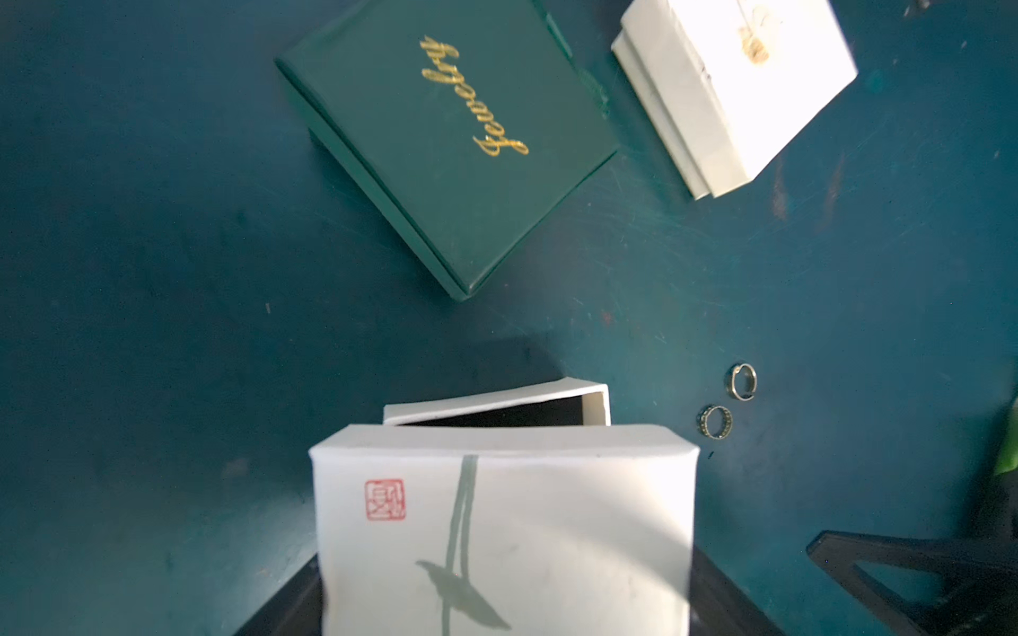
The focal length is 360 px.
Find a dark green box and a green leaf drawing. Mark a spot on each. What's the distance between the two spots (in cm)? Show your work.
Dark green box: at (440, 94), depth ~ 11.6 cm
Green leaf drawing: at (457, 592), depth ~ 7.6 cm
Gap in the image plane ~ 12.5 cm
Depth gap = 11.6 - 7.6 = 4.0 cm
Straight-line distance = sqrt(gap in the image plane**2 + depth gap**2) = sqrt(12.5**2 + 4.0**2) = 13.1 cm
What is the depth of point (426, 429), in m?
0.09
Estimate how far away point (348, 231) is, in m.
0.14
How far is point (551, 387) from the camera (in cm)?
15.9
